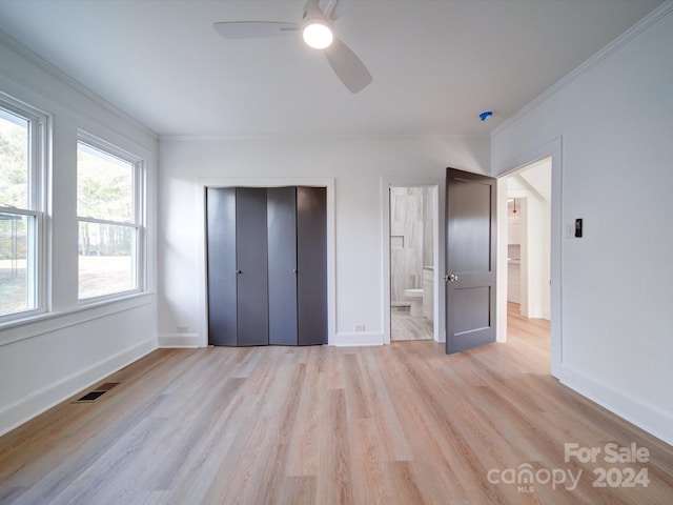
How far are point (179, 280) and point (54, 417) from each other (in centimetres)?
164

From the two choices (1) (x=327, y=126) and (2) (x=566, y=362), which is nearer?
(2) (x=566, y=362)

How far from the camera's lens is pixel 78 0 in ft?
5.07

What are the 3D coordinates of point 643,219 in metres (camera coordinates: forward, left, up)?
(1.77, -1.99, 0.22)

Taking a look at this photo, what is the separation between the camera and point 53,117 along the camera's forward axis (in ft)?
7.03

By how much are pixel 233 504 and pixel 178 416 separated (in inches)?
37.2

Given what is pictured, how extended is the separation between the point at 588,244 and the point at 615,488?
5.24 feet

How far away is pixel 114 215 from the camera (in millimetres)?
2846

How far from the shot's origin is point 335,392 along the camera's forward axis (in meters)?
2.24

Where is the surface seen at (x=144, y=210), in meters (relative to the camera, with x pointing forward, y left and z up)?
(3.18, 2.24, 0.48)

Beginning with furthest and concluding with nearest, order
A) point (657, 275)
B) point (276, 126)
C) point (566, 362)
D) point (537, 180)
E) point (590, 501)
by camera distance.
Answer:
point (537, 180) → point (276, 126) → point (566, 362) → point (657, 275) → point (590, 501)

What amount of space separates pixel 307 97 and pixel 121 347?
3088 mm

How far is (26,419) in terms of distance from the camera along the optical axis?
1.90 metres

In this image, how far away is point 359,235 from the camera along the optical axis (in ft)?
11.1

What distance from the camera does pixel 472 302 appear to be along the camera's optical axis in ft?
10.4

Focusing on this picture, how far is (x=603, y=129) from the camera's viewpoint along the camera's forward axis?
2.02m

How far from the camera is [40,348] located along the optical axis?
2.02 metres

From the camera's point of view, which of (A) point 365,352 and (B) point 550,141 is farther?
(A) point 365,352

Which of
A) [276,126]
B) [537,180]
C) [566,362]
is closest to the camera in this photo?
[566,362]

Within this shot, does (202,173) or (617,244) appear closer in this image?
(617,244)

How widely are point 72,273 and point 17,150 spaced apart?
0.97m

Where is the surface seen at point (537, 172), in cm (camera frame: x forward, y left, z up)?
(425, -314, 125)

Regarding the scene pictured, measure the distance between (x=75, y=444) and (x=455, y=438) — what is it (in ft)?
7.68
